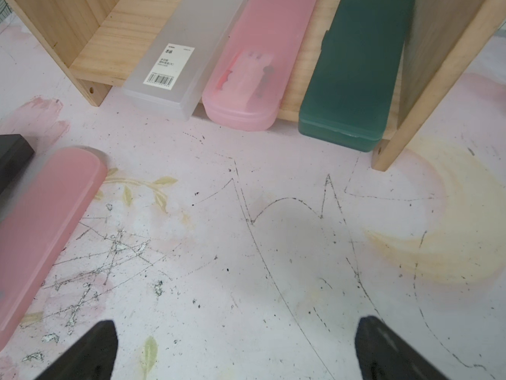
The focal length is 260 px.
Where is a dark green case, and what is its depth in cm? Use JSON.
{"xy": [345, 106], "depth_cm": 21.5}
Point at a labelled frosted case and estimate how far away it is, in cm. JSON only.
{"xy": [164, 83], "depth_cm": 24.8}
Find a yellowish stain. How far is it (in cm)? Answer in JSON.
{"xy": [465, 248], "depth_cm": 24.1}
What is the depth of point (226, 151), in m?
0.318
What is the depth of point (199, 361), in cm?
22.7
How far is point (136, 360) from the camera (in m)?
0.232
